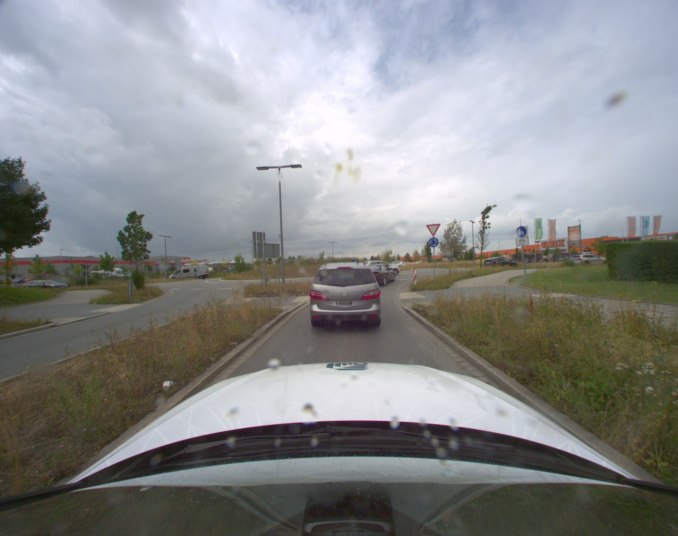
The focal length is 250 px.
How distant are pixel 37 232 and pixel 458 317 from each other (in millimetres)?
21039

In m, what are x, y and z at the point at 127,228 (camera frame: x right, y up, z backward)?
(-16.21, 2.80, -19.02)

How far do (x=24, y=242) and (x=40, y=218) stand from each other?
1.44 meters

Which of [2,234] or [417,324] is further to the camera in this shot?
[2,234]

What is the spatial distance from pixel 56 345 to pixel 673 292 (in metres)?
16.4

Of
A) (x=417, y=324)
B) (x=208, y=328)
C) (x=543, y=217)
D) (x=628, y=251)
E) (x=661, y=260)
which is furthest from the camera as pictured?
(x=543, y=217)

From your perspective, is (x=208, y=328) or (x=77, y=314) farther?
(x=77, y=314)

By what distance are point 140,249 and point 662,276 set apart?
30.1m

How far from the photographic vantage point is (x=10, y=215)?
12.3m

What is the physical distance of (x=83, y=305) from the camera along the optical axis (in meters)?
12.6

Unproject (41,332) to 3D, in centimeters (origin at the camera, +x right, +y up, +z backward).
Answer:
(-889, -192, -747)

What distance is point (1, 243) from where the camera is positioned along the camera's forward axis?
12.4m

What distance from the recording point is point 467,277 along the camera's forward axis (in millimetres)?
18083

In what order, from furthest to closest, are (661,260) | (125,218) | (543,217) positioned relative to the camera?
(543,217) > (125,218) > (661,260)

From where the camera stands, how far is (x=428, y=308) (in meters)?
7.29

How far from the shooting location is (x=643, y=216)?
181 ft

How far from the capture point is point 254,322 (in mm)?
5866

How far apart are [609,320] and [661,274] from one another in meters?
10.5

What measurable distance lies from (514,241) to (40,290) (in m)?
29.1

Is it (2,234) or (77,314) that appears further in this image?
(2,234)

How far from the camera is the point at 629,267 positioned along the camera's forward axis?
1085 cm

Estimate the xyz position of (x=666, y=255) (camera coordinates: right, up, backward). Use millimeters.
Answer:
(11981, 386, -9419)

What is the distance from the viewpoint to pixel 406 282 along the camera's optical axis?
673 inches
